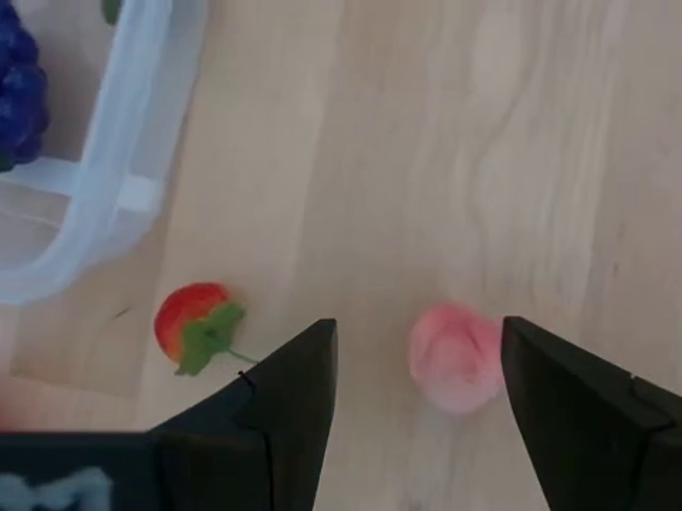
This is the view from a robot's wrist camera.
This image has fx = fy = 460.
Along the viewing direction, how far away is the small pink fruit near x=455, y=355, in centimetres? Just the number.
12.3

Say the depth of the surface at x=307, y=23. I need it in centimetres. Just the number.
16.3

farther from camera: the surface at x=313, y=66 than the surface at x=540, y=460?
Yes

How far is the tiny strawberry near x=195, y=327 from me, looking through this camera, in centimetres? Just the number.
14.2

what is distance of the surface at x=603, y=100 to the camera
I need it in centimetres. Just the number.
14.5

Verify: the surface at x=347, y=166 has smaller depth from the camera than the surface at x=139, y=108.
No

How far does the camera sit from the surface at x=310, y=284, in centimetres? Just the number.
15.5

